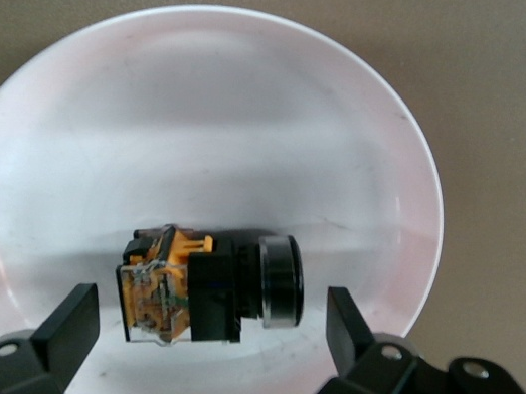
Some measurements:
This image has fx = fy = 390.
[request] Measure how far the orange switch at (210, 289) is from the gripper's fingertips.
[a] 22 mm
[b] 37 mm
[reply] b
